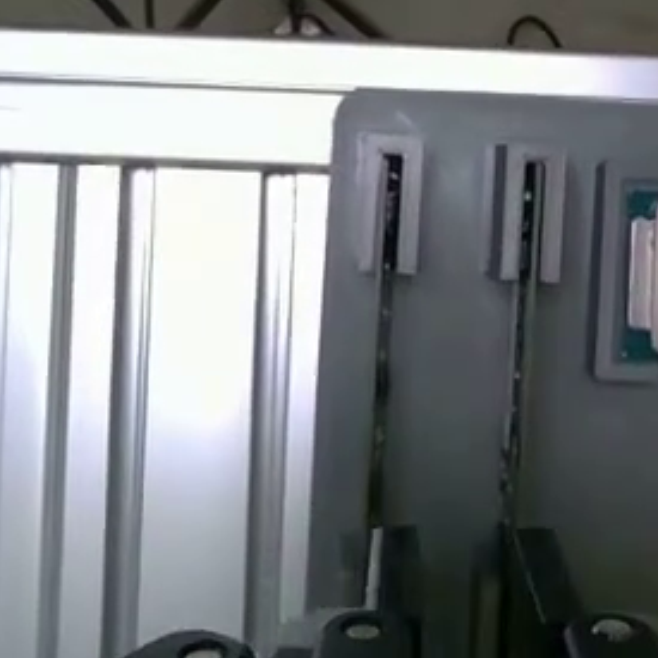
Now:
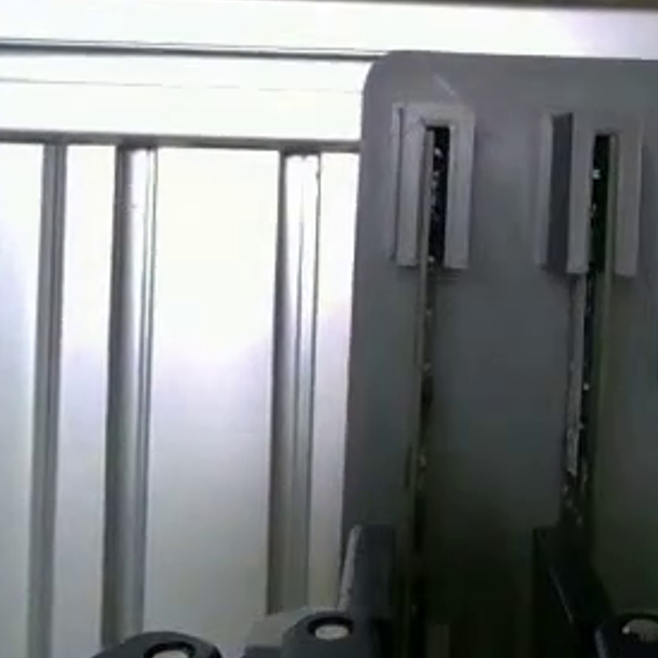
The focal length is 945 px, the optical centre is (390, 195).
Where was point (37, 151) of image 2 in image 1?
[52, 171]
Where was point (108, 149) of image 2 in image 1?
[114, 169]
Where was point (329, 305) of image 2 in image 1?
[302, 307]
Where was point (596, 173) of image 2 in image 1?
[528, 195]
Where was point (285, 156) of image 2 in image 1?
[266, 177]
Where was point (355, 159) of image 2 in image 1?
[326, 180]
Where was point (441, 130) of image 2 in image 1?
[395, 157]
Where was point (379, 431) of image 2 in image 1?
[343, 414]
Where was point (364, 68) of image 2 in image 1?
[335, 101]
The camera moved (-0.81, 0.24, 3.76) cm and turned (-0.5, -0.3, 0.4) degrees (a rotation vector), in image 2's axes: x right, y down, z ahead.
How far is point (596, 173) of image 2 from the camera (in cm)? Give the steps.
Match in image 1: (528, 195)
Lens distortion: small
Without the rotation = (528, 195) rotated by (0.5, 0.3, -0.4) degrees = (533, 186)
Shift in x = 533 - 596 = -63 px
Pixels from centre = 533 - 390 = 143 px
Depth = (focal length * move right - pixels from centre * move ahead) / shift = (945 * (-0.81) - 143 * 3.76) / (-63) = (-765.45 - 537.68) / (-63) = -1303.13 / (-63) = 20.7 cm
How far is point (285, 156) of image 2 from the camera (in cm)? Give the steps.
Match in image 1: (266, 177)
Lens distortion: small
Without the rotation = (266, 177) rotated by (0.5, 0.3, -0.4) degrees = (271, 170)
Shift in x = 271 - 285 = -14 px
Pixels from centre = 271 - 390 = -119 px
Depth = (focal length * move right - pixels from centre * move ahead) / shift = (945 * (-0.81) - (-119) * 3.76) / (-14) = (-765.45 - (-447.44)) / (-14) = -318.01 / (-14) = 22.7 cm
